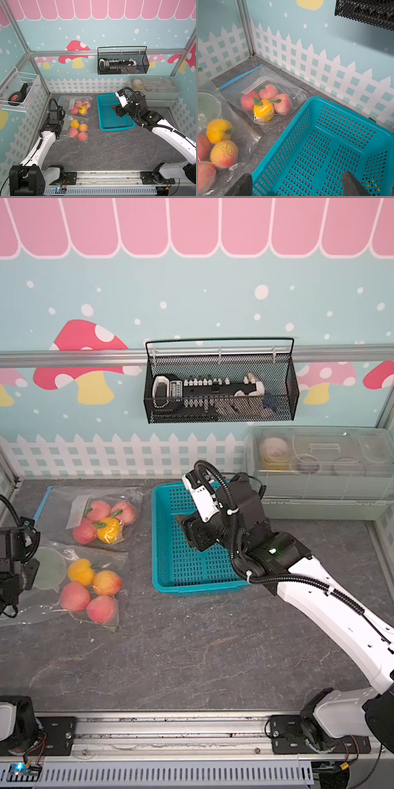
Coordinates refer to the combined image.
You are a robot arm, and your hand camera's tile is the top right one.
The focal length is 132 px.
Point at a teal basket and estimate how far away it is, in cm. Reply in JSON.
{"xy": [314, 150], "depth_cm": 43.1}
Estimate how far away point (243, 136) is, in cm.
45.1
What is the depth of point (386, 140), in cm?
36.4
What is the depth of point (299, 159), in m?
0.410
